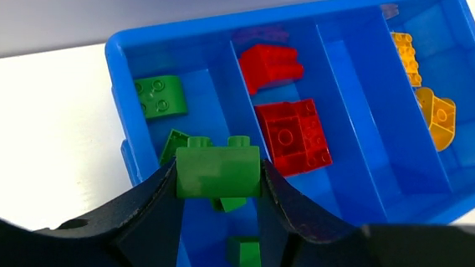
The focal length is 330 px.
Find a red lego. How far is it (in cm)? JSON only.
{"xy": [267, 64], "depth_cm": 26.5}
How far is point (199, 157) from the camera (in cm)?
12.9
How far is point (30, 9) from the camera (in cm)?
20.9
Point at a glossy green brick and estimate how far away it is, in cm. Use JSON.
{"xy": [243, 254], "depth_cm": 24.2}
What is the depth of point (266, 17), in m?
0.236
